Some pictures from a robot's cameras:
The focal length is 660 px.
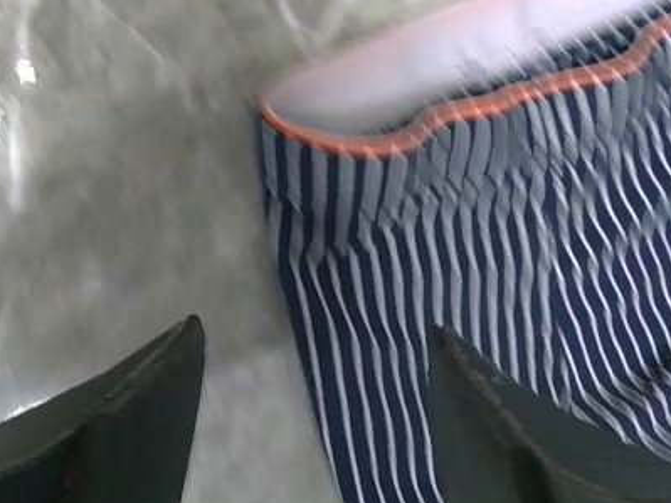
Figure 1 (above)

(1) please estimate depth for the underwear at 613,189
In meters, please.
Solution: 0.225m
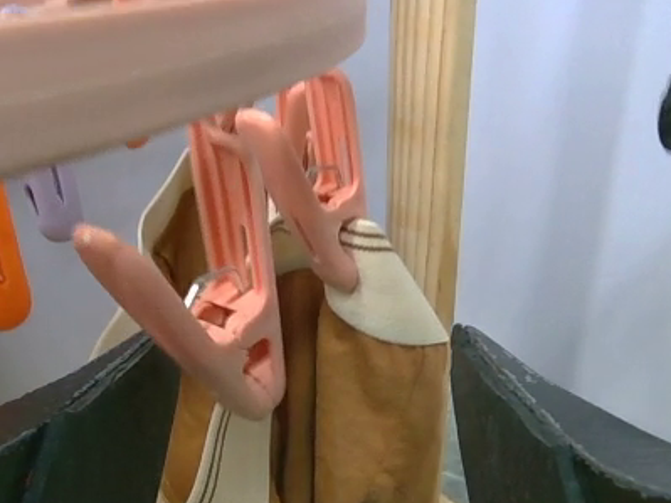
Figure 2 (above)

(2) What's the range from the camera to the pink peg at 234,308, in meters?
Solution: 0.124m
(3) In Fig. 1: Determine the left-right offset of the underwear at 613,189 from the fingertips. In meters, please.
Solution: right by 0.098m
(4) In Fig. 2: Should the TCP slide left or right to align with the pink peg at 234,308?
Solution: left
